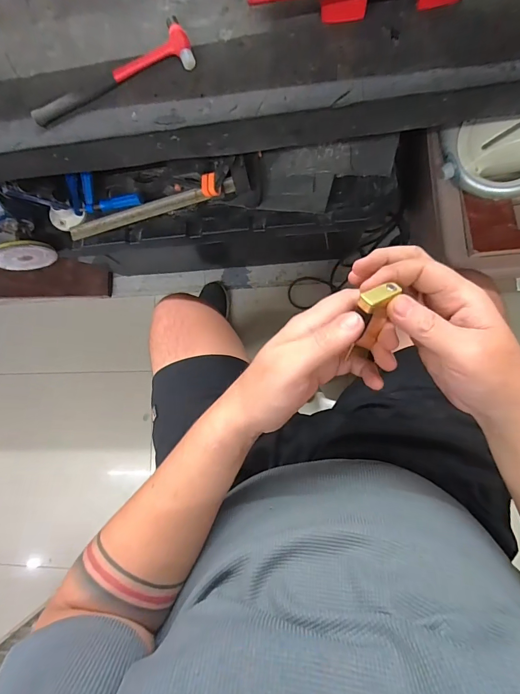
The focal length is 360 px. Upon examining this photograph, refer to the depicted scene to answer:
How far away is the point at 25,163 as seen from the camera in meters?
0.43

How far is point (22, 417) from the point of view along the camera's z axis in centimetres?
126.4

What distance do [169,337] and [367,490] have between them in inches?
13.37

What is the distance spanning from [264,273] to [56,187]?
57.3 centimetres

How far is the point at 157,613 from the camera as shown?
0.32 metres

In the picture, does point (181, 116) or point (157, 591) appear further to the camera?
point (181, 116)

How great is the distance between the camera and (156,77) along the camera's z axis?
0.37 m

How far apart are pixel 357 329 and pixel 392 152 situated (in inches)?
23.02

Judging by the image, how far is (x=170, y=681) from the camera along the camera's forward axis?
0.671ft

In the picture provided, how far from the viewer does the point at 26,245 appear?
2.343 ft

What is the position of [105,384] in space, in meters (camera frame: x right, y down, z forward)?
(-0.602, 0.147, 1.390)

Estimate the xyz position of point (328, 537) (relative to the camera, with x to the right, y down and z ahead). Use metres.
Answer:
(0.056, 0.154, 0.290)

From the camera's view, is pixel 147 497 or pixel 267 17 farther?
pixel 267 17

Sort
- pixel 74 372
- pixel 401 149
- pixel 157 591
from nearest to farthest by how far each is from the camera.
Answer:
pixel 157 591 < pixel 401 149 < pixel 74 372

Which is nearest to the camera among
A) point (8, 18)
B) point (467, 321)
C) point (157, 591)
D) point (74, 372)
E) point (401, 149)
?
point (467, 321)

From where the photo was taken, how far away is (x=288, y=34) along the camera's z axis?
35.2cm

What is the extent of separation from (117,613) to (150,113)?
471 millimetres

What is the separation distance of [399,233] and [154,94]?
0.84 m

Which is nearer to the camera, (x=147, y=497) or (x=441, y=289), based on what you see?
(x=441, y=289)

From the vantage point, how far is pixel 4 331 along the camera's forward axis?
4.148ft

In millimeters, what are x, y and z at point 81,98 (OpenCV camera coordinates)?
(-187, -261, 376)

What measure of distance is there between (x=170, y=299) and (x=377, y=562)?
448 millimetres

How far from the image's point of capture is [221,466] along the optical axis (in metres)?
0.32
